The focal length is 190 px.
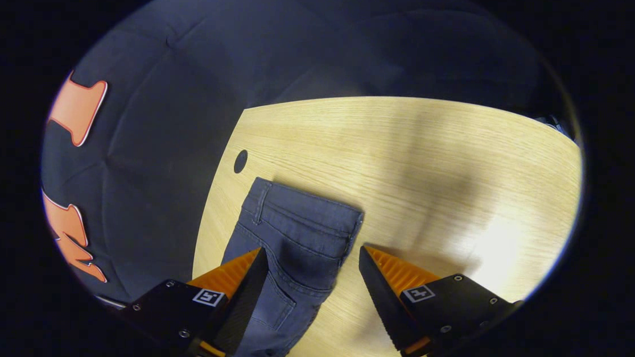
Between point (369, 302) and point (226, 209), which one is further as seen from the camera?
point (226, 209)

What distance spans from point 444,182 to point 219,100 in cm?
49.2

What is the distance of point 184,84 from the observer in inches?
11.00

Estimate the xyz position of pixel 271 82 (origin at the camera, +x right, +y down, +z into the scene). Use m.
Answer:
(-0.124, -0.305, 0.430)

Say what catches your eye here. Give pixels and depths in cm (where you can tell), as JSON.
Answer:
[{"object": "waist", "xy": [306, 207], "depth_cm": 17.1}, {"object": "back pocket", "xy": [272, 307]}]

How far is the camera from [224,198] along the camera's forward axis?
1.161 feet

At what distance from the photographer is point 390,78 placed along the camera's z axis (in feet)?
1.532

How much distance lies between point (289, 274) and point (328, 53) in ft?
1.830

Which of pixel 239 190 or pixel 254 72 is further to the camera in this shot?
pixel 254 72

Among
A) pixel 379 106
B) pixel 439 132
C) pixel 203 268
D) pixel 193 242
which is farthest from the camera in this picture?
pixel 193 242

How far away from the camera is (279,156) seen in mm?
264

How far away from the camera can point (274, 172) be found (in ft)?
0.846

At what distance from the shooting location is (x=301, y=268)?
150mm

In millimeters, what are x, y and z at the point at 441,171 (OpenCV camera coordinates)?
(99, -5, 120)

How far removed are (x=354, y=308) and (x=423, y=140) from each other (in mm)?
180

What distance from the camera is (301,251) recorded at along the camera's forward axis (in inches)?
6.15

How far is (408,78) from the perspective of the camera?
1.478 feet

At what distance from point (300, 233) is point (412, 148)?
0.135 m
